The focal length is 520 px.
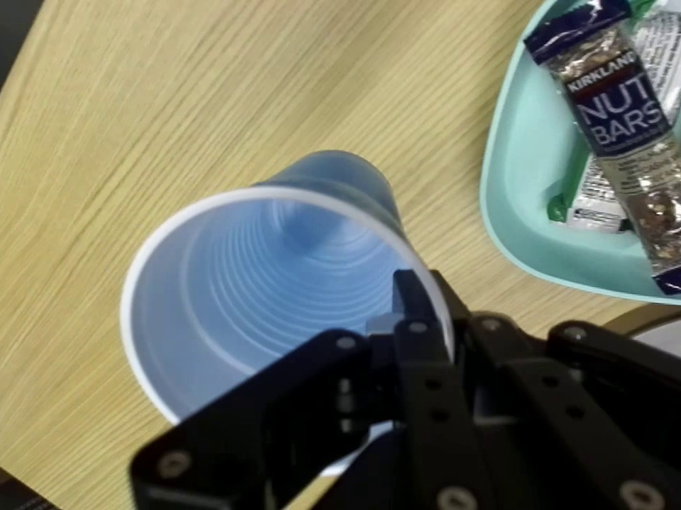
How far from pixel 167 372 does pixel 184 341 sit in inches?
0.56

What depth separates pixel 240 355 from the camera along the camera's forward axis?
0.639 feet

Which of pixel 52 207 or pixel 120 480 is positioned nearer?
pixel 120 480

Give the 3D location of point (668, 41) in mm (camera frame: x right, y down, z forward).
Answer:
(172, -112, 278)

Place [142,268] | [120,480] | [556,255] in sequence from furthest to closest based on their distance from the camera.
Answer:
[556,255]
[142,268]
[120,480]

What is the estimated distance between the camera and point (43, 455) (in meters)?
0.57

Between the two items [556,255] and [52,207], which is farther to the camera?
[52,207]

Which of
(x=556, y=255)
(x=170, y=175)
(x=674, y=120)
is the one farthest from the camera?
(x=170, y=175)

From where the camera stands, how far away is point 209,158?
14.47 inches

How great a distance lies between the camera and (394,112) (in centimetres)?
32.7

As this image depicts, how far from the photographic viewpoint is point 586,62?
265 millimetres

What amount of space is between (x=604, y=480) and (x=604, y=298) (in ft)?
1.01

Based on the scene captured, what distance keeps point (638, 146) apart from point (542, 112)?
57 millimetres

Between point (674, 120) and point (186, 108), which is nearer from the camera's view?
point (674, 120)

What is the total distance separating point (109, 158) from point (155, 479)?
0.35m

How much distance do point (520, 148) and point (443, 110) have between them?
5.2cm

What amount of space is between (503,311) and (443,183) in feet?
0.34

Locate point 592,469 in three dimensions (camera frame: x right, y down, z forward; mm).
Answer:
(37, 31, 77)

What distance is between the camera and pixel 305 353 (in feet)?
0.39

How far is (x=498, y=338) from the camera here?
126 mm

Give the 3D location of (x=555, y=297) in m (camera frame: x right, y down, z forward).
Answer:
(0.145, 0.029, 0.356)

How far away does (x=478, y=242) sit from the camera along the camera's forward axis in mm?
352

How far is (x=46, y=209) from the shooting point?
42.1 cm
